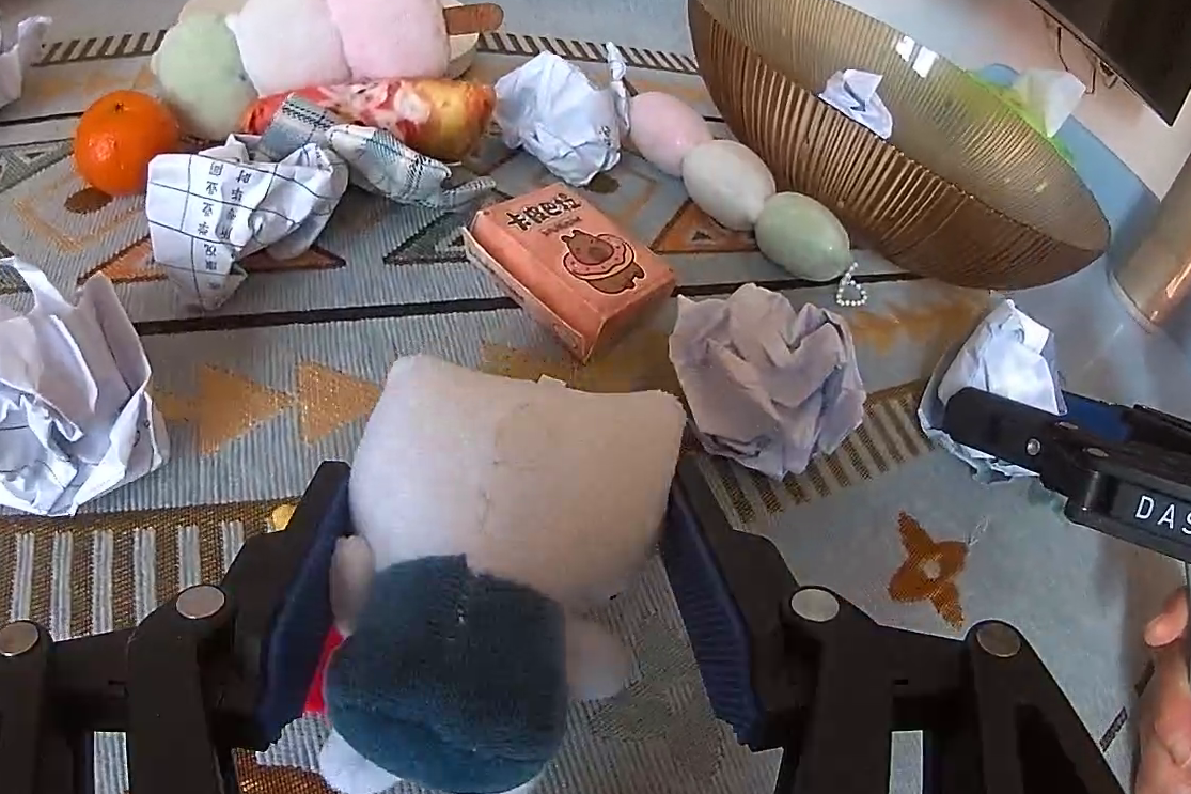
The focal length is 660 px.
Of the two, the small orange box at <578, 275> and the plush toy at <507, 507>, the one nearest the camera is the plush toy.
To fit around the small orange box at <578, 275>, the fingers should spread 5.7 centimeters.
